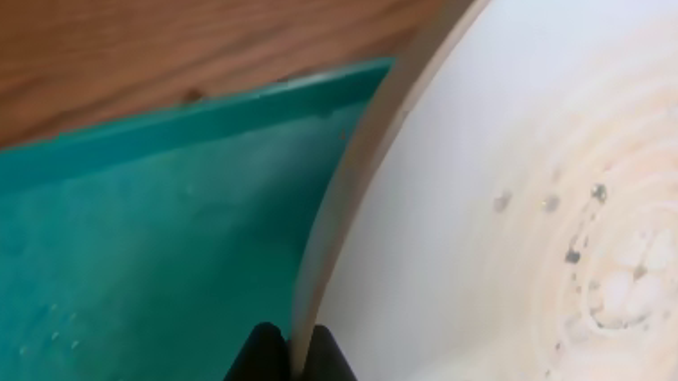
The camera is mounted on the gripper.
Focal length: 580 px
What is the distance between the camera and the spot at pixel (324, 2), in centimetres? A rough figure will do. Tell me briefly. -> From where the picture was taken, the spot at pixel (324, 2) is about 27 centimetres away.
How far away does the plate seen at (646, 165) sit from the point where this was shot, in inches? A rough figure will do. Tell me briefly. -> The plate seen at (646, 165) sits 4 inches from the camera.
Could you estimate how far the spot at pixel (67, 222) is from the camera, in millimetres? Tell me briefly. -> Measured from the camera, the spot at pixel (67, 222) is 241 millimetres away.
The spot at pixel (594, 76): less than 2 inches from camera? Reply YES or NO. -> NO.
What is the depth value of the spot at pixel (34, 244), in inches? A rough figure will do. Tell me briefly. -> From the viewpoint of this photo, the spot at pixel (34, 244) is 9 inches away.
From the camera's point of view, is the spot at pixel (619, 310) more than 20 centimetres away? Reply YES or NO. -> NO.
